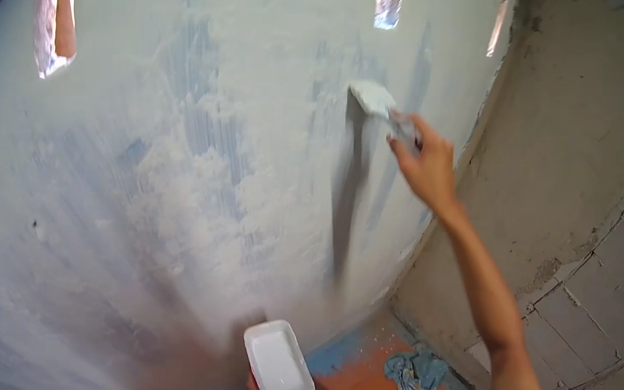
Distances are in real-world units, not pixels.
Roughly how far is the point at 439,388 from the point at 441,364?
172 millimetres

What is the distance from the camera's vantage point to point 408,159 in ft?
1.075

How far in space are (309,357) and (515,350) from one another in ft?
4.599

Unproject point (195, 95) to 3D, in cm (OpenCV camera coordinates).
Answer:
(-13.1, -11.4, 26.0)

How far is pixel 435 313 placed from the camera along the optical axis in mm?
1373

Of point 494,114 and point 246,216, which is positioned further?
point 494,114

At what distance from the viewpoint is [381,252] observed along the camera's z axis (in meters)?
0.910

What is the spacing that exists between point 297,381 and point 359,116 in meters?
0.570

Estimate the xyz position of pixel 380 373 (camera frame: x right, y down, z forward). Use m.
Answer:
(0.411, 1.109, 1.316)

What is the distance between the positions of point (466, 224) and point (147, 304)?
1.821 feet

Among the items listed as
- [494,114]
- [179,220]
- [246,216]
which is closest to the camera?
[179,220]

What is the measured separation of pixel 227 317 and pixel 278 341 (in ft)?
0.479

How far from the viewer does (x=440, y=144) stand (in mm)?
315

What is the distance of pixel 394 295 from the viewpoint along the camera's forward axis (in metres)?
1.570

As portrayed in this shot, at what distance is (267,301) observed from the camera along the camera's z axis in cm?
64.8

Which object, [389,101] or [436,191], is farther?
[389,101]

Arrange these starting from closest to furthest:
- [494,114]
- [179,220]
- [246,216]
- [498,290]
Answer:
[498,290] → [179,220] → [246,216] → [494,114]

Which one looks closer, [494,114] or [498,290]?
[498,290]

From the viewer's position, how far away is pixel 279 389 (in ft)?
1.521

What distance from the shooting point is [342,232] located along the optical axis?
2.108 feet

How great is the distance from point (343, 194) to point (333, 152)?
0.126 meters

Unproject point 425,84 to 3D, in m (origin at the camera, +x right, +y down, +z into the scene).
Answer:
(0.222, -0.231, 0.461)

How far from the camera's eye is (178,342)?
52.7cm
